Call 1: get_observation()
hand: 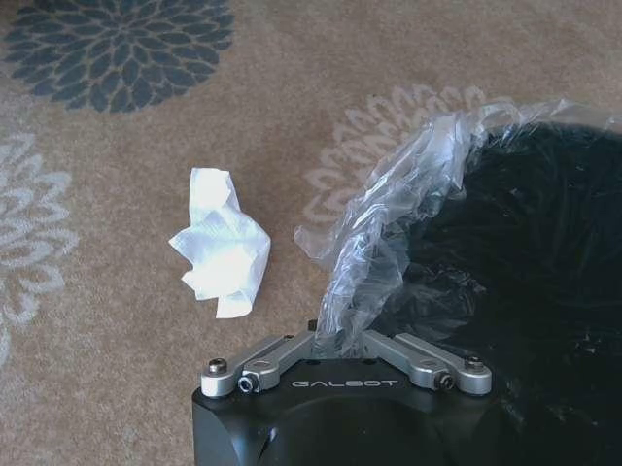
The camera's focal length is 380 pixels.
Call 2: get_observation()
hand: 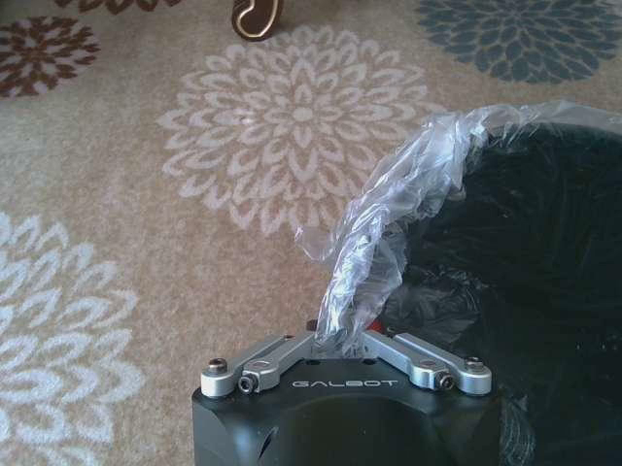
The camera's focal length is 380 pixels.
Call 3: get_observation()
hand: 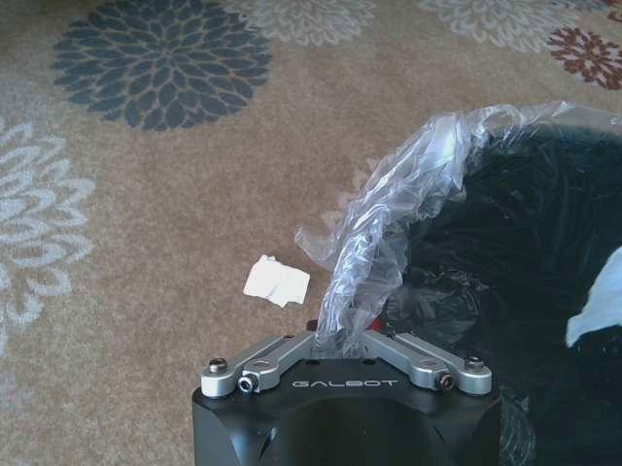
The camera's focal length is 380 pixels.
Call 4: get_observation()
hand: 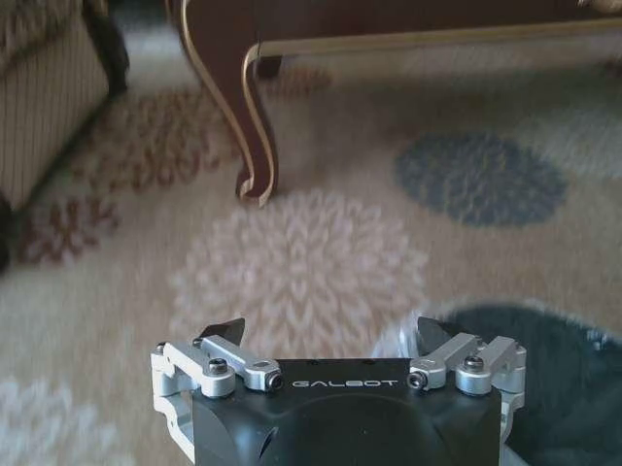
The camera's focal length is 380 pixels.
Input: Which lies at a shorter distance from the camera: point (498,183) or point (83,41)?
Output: Point (498,183) is closer to the camera.
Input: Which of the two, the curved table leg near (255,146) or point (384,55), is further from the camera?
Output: Point (384,55) lies farther out.
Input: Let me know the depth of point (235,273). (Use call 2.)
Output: It's about 48.6 centimetres away.
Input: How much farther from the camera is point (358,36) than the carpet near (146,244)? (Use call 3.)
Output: 28.0 centimetres.
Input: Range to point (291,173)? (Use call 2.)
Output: 55.8 centimetres.
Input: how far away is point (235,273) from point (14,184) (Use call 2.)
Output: ~36.2 centimetres
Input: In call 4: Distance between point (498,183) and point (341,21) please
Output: 48.5 centimetres
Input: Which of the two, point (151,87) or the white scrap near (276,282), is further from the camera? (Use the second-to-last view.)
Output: It would be point (151,87).
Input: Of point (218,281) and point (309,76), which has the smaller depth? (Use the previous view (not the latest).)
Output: Pretty sure it's point (218,281).
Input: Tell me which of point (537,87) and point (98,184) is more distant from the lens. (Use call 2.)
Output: point (537,87)
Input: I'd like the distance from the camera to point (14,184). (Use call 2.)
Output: Its depth is about 55.0 centimetres.
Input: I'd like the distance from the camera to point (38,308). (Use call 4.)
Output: Point (38,308) sits about 63.9 centimetres away.
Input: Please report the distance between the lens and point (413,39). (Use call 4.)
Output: Maybe 60.7 centimetres.
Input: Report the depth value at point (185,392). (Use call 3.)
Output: Roughly 43.1 centimetres from the viewpoint.
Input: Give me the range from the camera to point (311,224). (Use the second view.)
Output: Close to 52.0 centimetres.
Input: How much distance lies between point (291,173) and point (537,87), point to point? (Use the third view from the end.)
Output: 44.5 centimetres
